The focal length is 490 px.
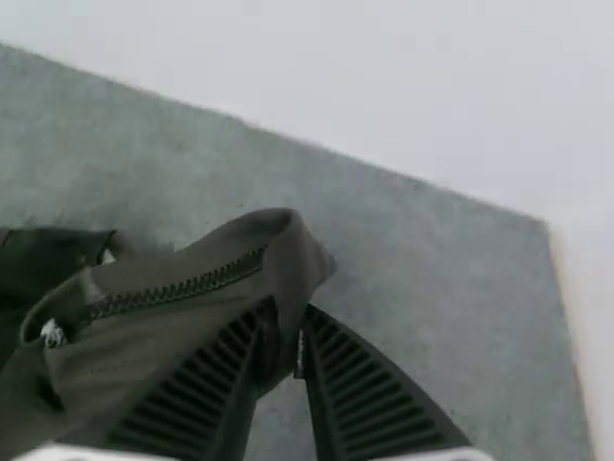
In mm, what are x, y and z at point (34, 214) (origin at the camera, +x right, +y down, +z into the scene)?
(-190, -11, 348)

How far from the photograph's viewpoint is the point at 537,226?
0.560 m

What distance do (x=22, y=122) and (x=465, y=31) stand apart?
33.9 centimetres

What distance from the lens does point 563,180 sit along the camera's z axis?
1.650ft

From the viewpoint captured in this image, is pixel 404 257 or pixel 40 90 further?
pixel 404 257

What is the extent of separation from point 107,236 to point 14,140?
10.3cm

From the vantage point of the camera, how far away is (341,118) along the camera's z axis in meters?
0.457

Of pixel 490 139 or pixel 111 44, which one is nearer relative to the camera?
pixel 111 44

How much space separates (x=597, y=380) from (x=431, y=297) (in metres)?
0.193

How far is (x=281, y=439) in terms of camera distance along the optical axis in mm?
349

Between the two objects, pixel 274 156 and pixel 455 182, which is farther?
pixel 455 182

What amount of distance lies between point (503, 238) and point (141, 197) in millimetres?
374

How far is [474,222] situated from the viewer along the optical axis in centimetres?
52.0

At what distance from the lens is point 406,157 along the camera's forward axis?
1.621 ft

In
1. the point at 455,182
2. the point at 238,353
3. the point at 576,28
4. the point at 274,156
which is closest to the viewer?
the point at 238,353

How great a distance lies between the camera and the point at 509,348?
465 millimetres

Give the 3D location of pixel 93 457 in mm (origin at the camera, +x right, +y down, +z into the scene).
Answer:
(-31, 33, 74)

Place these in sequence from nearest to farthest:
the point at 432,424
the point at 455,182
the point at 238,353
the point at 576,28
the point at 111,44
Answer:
the point at 432,424
the point at 238,353
the point at 576,28
the point at 111,44
the point at 455,182

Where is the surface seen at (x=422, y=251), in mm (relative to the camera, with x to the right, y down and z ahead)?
(113, 21, 473)

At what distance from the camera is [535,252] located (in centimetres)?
53.9

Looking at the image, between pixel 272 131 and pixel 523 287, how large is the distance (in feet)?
1.003

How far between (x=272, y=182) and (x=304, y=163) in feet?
0.137

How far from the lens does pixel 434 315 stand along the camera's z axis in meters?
0.447
